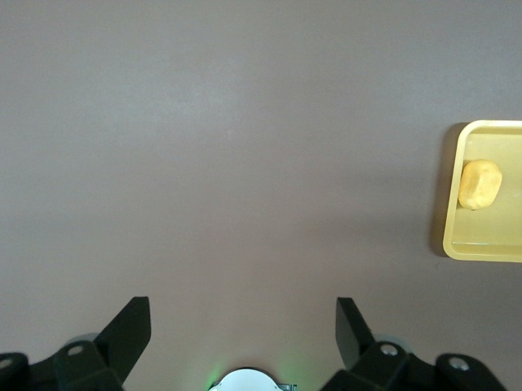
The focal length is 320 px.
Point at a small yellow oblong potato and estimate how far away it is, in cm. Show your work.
Position in the image: (481, 179)
Opposite edges: (475, 209), (485, 159)
Size in the image = √((485 − 475)² + (209 − 159)²) = 51 px
Actual size ≈ 9.1 cm
Depth = focal length × actual size ÷ size in the image = 320 × 9.1 ÷ 51 = 57.1 cm
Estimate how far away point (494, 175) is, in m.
0.553
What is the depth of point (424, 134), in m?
0.581
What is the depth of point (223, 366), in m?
0.710
